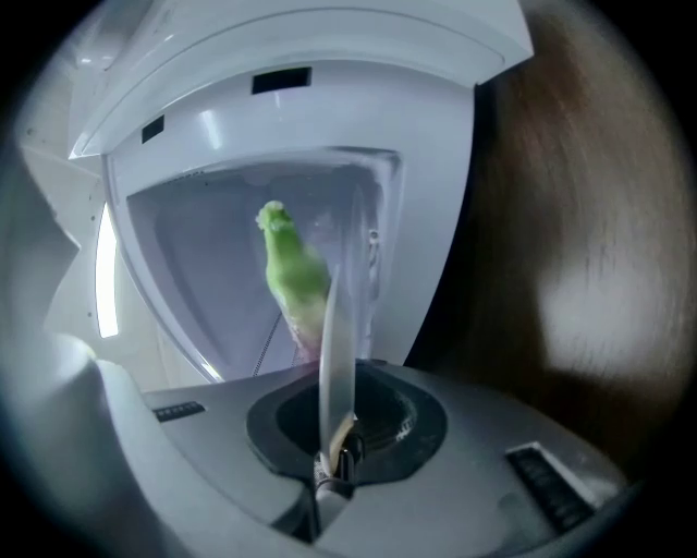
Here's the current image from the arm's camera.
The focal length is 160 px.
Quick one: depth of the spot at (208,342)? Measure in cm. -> about 14.1 cm
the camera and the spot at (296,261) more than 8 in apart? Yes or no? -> no
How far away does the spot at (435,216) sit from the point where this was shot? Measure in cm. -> about 6.7 cm
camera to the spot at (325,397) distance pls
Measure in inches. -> about 2.7 in
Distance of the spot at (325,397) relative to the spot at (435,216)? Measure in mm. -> about 99 mm
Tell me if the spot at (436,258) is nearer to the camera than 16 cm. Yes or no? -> yes
